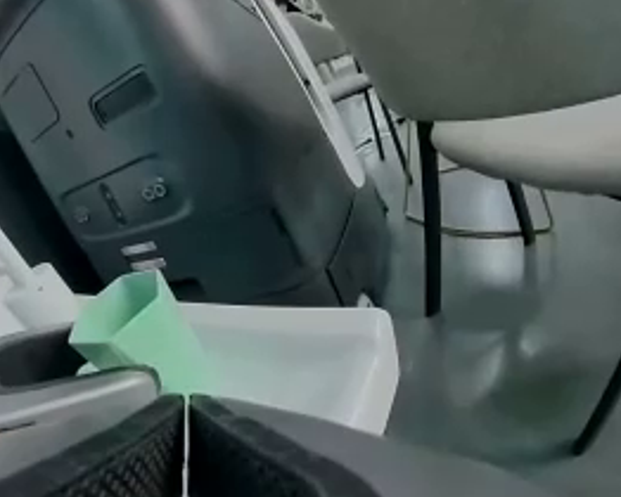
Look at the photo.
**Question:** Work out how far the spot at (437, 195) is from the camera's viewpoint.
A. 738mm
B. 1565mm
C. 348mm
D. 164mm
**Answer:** A. 738mm

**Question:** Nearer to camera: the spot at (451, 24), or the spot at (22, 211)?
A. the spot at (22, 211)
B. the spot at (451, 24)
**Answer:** B. the spot at (451, 24)

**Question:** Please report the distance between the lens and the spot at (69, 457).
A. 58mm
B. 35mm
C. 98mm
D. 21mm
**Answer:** A. 58mm

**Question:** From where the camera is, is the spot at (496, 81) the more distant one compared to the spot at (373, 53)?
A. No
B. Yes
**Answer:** A. No

